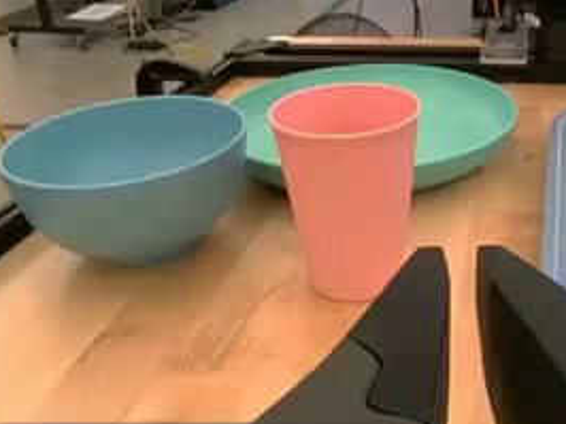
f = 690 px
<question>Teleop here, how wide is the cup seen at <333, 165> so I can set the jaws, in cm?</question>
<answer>6.4</answer>
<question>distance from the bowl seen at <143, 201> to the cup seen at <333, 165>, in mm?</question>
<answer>113</answer>
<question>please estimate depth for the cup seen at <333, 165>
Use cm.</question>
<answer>34.1</answer>
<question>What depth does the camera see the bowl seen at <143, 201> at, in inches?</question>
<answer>14.8</answer>
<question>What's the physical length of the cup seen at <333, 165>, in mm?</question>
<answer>121</answer>
